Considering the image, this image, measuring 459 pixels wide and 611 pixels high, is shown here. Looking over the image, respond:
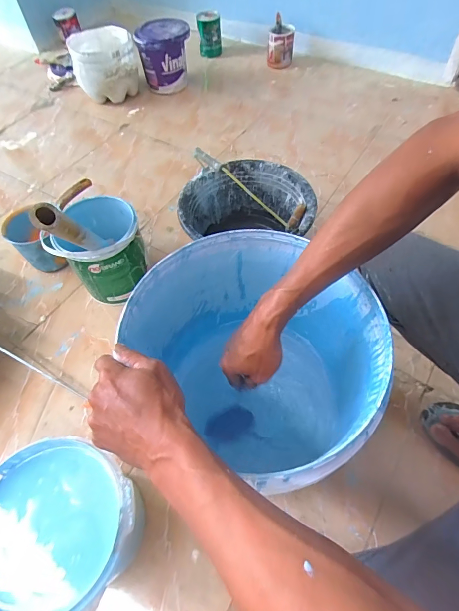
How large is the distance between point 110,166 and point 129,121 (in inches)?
8.77

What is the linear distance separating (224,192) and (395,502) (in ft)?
2.493

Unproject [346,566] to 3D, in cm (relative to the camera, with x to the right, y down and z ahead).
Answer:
(6.7, 15.0, 20.2)

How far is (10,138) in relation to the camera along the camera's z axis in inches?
49.42

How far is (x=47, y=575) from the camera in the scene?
16.74 inches

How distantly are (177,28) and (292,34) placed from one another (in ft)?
1.385

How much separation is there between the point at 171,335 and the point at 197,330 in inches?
2.46

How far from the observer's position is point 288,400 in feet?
2.143

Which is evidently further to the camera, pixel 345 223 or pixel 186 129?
pixel 186 129

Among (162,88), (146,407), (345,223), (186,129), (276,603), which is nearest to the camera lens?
(276,603)

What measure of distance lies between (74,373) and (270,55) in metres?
1.365

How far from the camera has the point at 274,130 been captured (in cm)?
118.9

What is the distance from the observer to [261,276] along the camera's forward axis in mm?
548

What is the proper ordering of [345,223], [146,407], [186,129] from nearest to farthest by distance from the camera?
1. [146,407]
2. [345,223]
3. [186,129]

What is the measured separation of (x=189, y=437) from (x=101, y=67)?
1367mm

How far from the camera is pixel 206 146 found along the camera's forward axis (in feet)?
3.834

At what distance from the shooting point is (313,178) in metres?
1.104

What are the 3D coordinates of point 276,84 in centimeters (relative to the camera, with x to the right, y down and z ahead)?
(17.6, -84.0, 134.1)

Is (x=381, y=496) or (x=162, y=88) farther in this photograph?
(x=162, y=88)

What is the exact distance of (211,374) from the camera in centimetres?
65.0

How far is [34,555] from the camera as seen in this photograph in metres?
0.439

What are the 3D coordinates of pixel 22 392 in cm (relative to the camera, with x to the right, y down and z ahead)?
(-44.0, 18.6, 74.6)

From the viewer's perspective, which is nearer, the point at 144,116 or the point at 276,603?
the point at 276,603
